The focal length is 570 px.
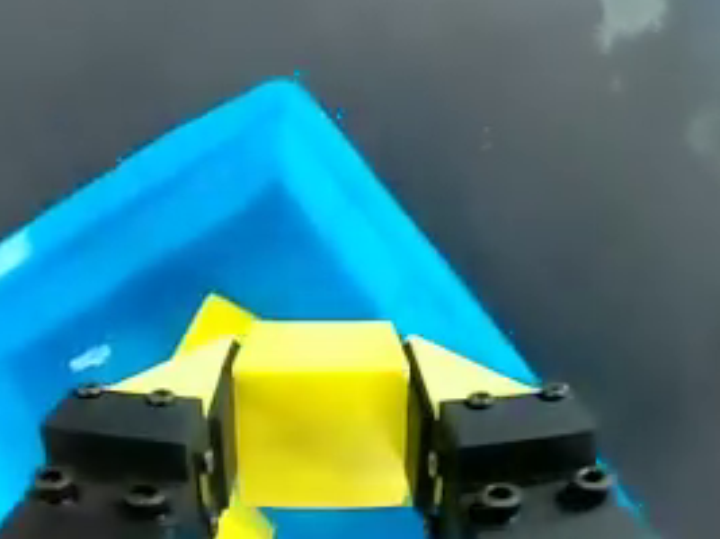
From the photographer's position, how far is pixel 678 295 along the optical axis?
249mm

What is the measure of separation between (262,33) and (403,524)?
231 mm

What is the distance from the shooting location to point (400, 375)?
4.25 inches

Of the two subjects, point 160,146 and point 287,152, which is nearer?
point 160,146

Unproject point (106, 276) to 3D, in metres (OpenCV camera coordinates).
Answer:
(-0.097, 0.006, 0.206)

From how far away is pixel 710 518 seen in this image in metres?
0.23

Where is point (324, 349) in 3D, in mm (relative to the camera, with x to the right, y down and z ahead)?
(-7, 17, 117)

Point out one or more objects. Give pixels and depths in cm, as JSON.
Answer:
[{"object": "yellow cube", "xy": [319, 410], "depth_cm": 10.9}]

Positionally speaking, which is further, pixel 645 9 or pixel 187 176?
pixel 645 9

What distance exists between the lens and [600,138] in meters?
0.26

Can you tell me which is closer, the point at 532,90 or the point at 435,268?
the point at 435,268

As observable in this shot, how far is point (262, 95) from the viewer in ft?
0.56

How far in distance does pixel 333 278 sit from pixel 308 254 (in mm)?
14

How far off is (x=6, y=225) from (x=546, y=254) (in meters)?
0.24

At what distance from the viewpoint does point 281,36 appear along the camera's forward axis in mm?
253

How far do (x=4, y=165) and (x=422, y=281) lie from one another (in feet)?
0.66

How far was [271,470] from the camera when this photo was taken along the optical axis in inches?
4.40

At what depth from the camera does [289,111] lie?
17.2cm
